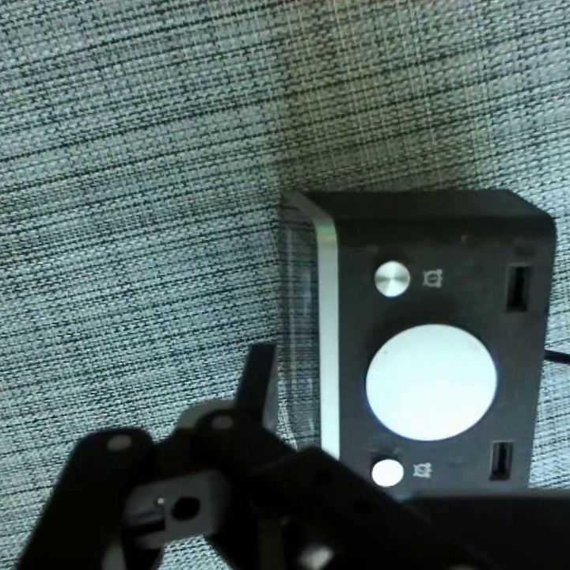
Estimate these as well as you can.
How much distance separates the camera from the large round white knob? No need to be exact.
18 centimeters
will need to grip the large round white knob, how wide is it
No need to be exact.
4 centimeters
